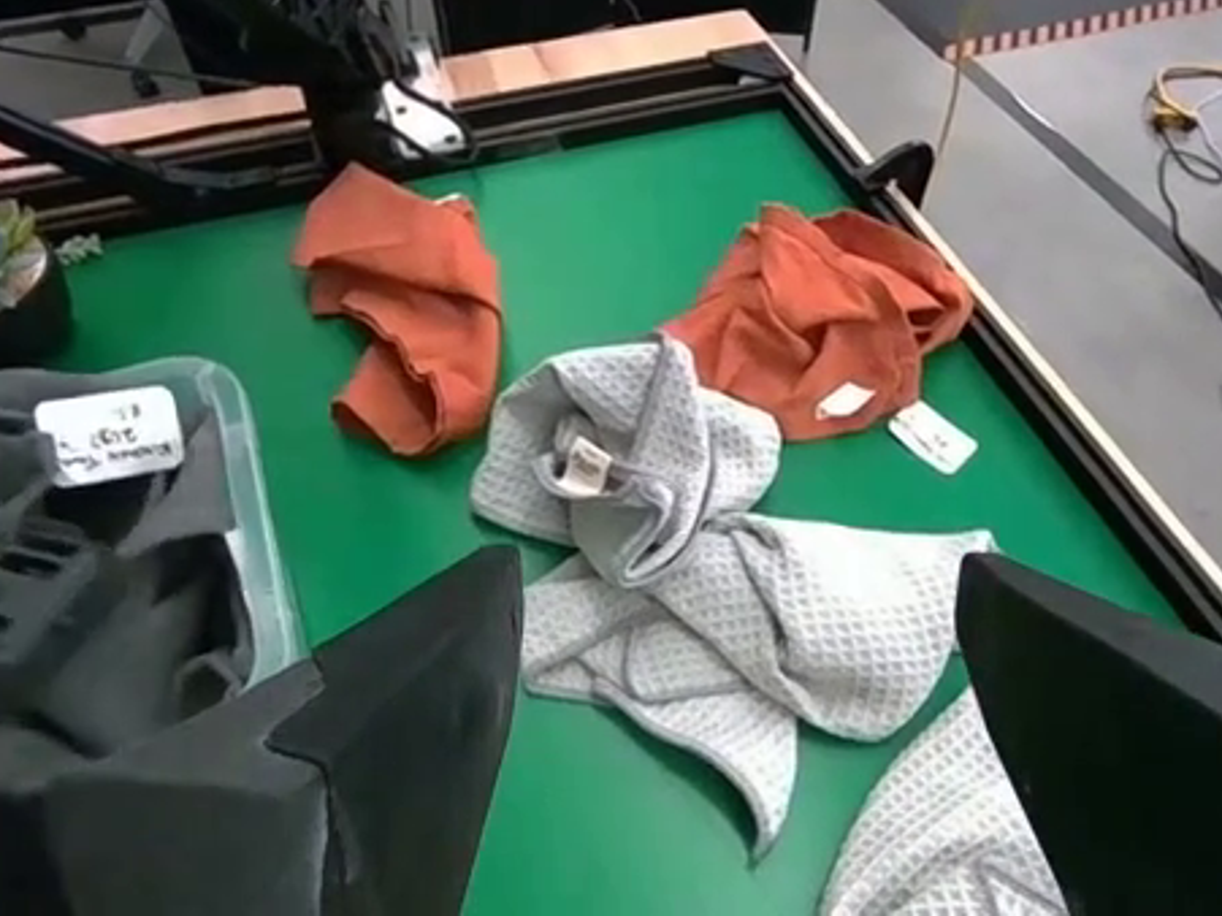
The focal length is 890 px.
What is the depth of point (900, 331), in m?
0.56
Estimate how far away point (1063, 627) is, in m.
0.08
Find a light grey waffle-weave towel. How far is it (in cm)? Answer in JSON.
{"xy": [938, 857], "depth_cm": 37.9}
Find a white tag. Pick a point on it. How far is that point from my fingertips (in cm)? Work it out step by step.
Where the fingertips would meet: pixel (750, 583), depth ≈ 10.9 cm
White tag: pixel (115, 429), depth ≈ 35.1 cm
Ahead = object depth − fingertip depth = 35.1 − 10.9 = 24.2 cm
Right of the fingertips ≈ -23.1 cm
Down from the fingertips ≈ -2.0 cm
Straight-line distance = √(ahead² + right² + down²) = √(24.2² + (-23.1)² + (-2.0)²) = 33.5 cm
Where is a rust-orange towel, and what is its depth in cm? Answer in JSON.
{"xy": [391, 250], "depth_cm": 59.2}
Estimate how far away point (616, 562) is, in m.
0.44
